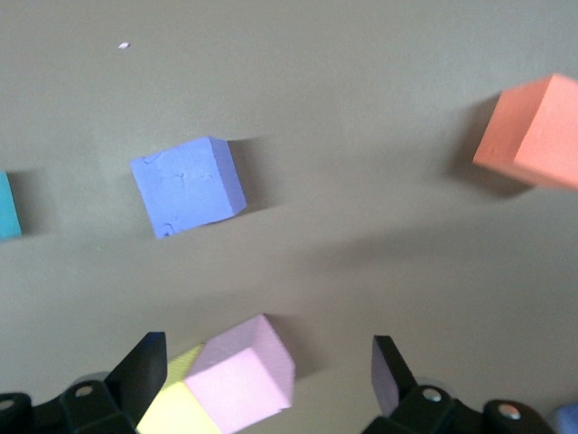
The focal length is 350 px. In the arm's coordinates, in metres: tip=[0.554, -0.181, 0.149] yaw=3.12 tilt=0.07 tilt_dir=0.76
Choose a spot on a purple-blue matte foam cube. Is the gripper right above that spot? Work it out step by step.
Purple-blue matte foam cube: at (190, 184)
Going straight down, the gripper lands at: (289, 265)
Gap right in the picture ~ -0.066 m
Gap up in the picture ~ 0.077 m
Picture right, in the arm's axes = (cos(yaw), sin(yaw)) = (cos(3.12), sin(3.12)) = (-1.000, 0.022)
Picture up, in the arm's axes = (-sin(yaw), cos(yaw)) = (-0.022, -1.000)
Move = gap right * picture right + gap up * picture up = -0.066 * (-1.000, 0.022) + 0.077 * (-0.022, -1.000) = (0.064, -0.078) m
Goal = tip + move = (0.554, -0.181) + (0.064, -0.078) = (0.618, -0.259) m
Length of the move = sqrt(0.064**2 + (-0.078)**2) = 0.101 m
Lined up (within 0.02 m)? 0.101 >= 0.02, so no
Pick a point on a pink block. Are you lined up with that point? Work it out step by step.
Pink block: at (241, 375)
Going straight down, the gripper lands at: (289, 265)
Gap right in the picture ~ -0.036 m
Gap up in the picture ~ -0.073 m
Picture right, in the arm's axes = (cos(yaw), sin(yaw)) = (cos(3.12), sin(3.12)) = (-1.000, 0.022)
Picture up, in the arm's axes = (-sin(yaw), cos(yaw)) = (-0.022, -1.000)
Move = gap right * picture right + gap up * picture up = -0.036 * (-1.000, 0.022) + (-0.073) * (-0.022, -1.000) = (0.038, 0.072) m
Goal = tip + move = (0.554, -0.181) + (0.038, 0.072) = (0.592, -0.109) m
Length of the move = sqrt(0.038**2 + 0.072**2) = 0.081 m
Lined up (within 0.02 m)? 0.081 >= 0.02, so no
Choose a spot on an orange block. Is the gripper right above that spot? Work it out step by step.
Orange block: at (528, 144)
Going straight down, the gripper lands at: (289, 265)
Gap right in the picture ~ 0.168 m
Gap up in the picture ~ 0.099 m
Picture right, in the arm's axes = (cos(yaw), sin(yaw)) = (cos(3.12), sin(3.12)) = (-1.000, 0.022)
Picture up, in the arm's axes = (-sin(yaw), cos(yaw)) = (-0.022, -1.000)
Move = gap right * picture right + gap up * picture up = 0.168 * (-1.000, 0.022) + 0.099 * (-0.022, -1.000) = (-0.170, -0.095) m
Goal = tip + move = (0.554, -0.181) + (-0.170, -0.095) = (0.384, -0.276) m
Length of the move = sqrt((-0.170)**2 + (-0.095)**2) = 0.195 m
Lined up (within 0.02 m)? 0.195 >= 0.02, so no
